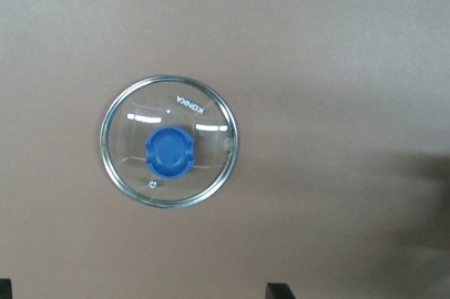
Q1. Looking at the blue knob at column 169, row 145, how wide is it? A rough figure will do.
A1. It measures about 5 cm.

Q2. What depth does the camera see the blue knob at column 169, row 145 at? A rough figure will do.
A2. Around 50 cm.

